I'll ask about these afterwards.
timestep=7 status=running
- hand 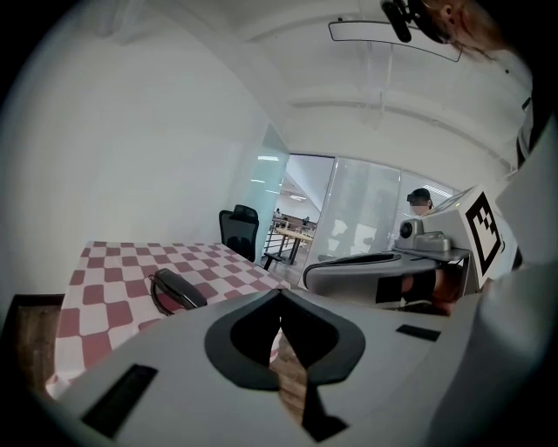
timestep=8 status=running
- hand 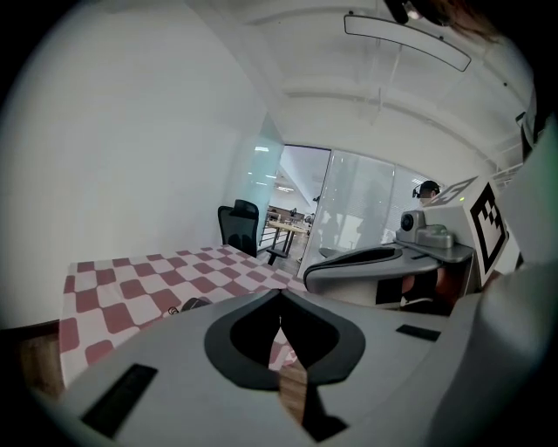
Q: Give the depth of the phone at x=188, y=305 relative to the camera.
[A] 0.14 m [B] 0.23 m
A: [B]
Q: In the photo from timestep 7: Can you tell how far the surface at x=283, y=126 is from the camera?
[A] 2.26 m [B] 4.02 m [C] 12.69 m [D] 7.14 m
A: [A]
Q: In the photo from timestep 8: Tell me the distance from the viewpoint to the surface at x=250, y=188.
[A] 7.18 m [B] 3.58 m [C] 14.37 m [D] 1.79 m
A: [D]
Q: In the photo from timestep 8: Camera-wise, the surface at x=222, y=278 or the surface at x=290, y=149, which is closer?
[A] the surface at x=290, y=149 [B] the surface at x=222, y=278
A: [B]
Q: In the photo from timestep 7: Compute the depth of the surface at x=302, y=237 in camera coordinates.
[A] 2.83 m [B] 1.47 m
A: [A]
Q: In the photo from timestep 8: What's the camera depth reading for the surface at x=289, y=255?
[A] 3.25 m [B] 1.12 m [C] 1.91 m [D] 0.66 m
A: [A]
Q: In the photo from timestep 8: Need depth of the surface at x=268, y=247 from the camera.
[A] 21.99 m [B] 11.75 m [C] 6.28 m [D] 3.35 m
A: [D]
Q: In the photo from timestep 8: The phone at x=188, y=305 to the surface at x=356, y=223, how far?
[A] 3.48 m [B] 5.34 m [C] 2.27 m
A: [C]
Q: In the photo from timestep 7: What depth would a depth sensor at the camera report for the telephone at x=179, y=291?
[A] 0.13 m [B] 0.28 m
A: [B]
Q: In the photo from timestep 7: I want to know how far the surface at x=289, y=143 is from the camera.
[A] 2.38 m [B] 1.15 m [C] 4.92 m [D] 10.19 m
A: [A]
